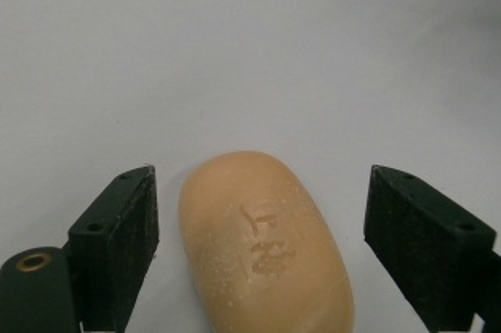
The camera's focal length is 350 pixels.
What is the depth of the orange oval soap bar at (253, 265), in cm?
14.1
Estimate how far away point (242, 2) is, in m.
0.244
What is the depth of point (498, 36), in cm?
23.9
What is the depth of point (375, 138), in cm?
18.8
